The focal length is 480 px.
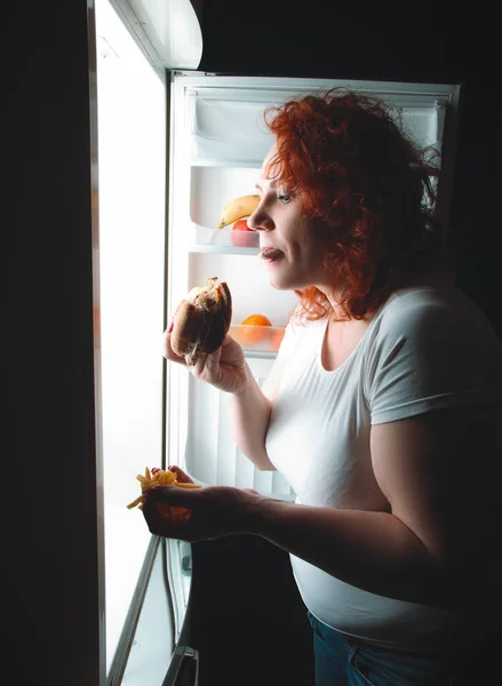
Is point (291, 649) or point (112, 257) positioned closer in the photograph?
point (112, 257)

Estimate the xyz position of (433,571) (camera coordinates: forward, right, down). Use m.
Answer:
(0.61, 0.23, 0.29)

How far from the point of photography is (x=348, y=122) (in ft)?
2.59

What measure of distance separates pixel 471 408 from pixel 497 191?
1122mm

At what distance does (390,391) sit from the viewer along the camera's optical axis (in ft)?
2.04

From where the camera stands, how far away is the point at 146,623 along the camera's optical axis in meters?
1.06

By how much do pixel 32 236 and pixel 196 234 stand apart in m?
0.85

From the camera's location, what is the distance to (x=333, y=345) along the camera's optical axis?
87 centimetres

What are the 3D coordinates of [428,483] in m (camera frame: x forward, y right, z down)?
(0.59, 0.22, 0.17)

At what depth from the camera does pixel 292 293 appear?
148 cm

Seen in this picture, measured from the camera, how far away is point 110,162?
3.44ft

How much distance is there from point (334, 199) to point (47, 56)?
0.48 meters

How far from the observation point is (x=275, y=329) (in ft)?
4.43

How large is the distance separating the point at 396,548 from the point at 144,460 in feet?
2.95

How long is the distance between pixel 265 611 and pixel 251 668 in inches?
7.0

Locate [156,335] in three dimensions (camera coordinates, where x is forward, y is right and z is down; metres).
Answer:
(1.39, -0.27, -0.02)

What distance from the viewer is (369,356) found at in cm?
68

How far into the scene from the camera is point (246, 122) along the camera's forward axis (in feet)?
4.08

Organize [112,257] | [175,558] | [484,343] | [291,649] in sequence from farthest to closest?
1. [291,649]
2. [175,558]
3. [112,257]
4. [484,343]

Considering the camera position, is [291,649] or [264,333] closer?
[264,333]

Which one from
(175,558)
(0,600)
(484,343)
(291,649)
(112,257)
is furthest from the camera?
(291,649)

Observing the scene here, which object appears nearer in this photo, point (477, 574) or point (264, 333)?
point (477, 574)

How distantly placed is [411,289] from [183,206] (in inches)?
30.6
